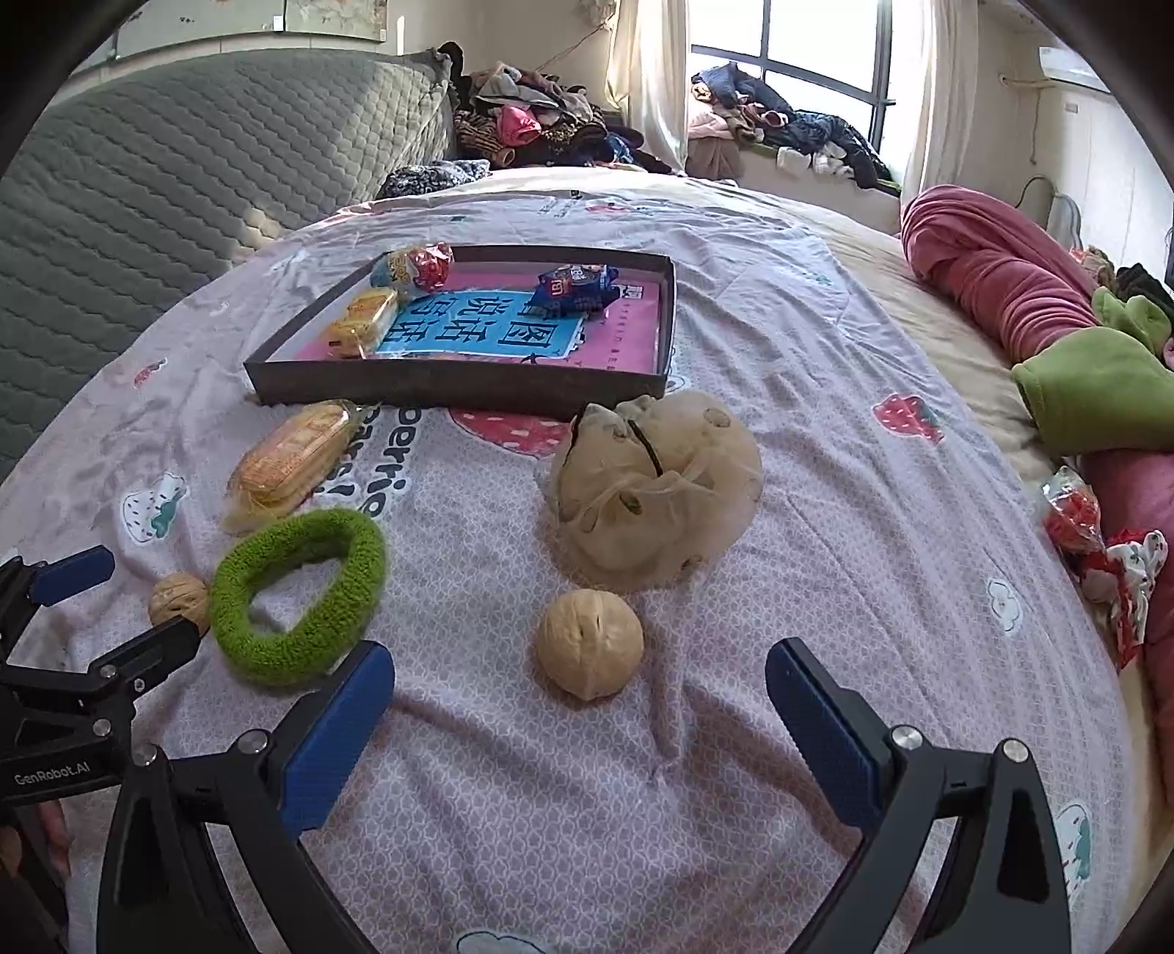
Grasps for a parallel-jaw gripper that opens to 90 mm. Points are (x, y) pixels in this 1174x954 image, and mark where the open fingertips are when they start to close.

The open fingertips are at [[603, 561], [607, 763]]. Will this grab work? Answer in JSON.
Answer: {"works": false, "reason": "blocked"}

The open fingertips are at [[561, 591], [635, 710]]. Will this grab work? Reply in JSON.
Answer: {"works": true}

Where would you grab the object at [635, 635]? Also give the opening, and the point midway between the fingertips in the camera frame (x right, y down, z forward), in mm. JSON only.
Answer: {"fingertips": [[504, 645], [671, 658]], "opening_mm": 54, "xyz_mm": [2, 45, 140]}

